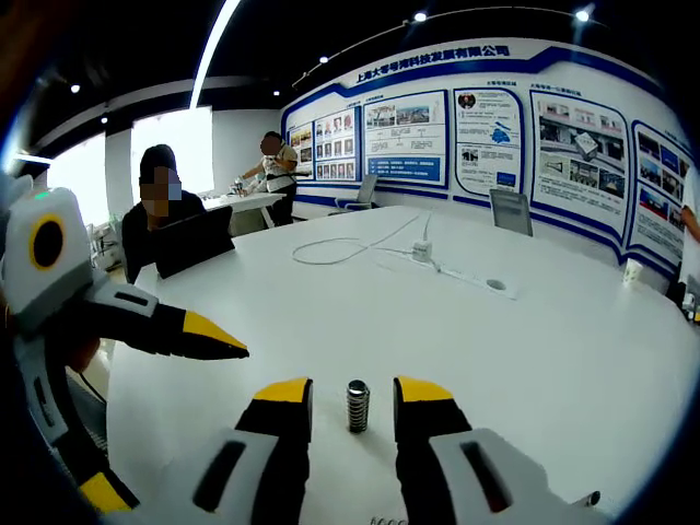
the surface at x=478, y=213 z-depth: 1.9 m
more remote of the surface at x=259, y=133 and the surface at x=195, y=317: the surface at x=259, y=133
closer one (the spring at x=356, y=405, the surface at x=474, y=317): the spring at x=356, y=405
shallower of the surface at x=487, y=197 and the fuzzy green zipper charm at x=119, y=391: can't see any fuzzy green zipper charm
